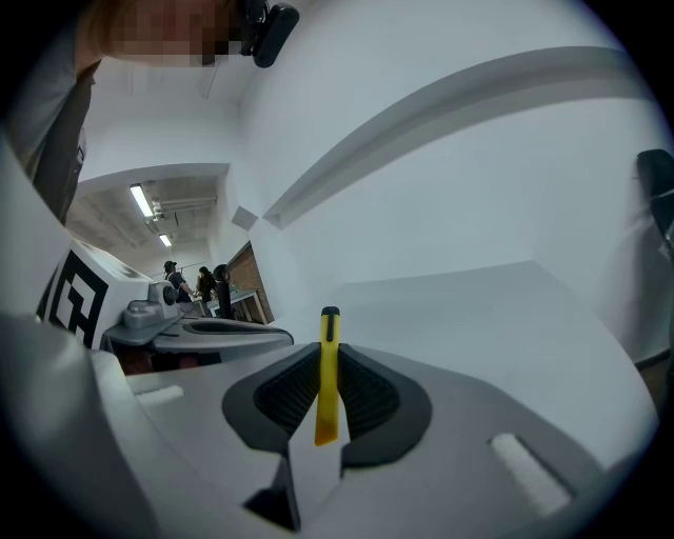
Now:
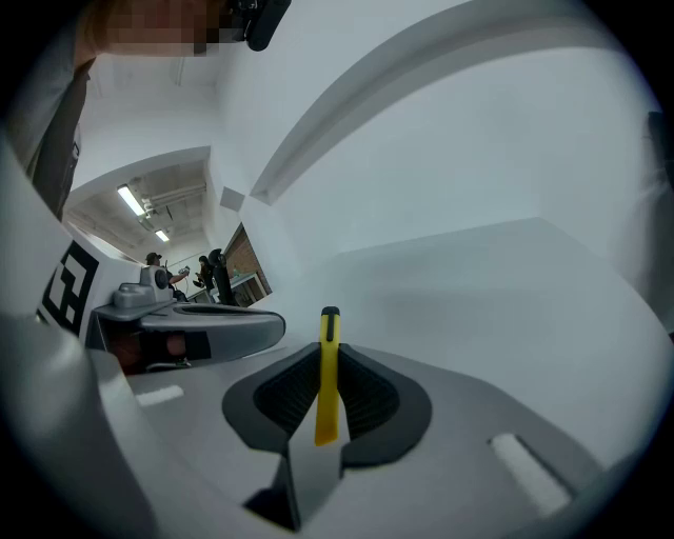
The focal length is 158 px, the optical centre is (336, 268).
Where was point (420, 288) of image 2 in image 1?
[428, 328]
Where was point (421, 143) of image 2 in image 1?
[432, 192]
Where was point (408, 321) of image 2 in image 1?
[419, 357]
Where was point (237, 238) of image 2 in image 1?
[241, 255]
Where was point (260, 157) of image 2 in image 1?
[278, 184]
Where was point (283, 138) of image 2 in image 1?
[304, 171]
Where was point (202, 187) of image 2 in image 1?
[213, 200]
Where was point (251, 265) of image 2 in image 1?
[251, 283]
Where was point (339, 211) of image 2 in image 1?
[349, 244]
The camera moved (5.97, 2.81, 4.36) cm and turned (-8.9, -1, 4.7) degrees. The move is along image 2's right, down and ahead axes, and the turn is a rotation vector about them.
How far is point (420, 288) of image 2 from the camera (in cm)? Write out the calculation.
In image 1: (428, 328)
Lens distortion: too large to triangulate
Depth ~ 30.1 cm
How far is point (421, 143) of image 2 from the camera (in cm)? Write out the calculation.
In image 1: (432, 192)
Lens distortion: too large to triangulate
Depth ~ 45.0 cm
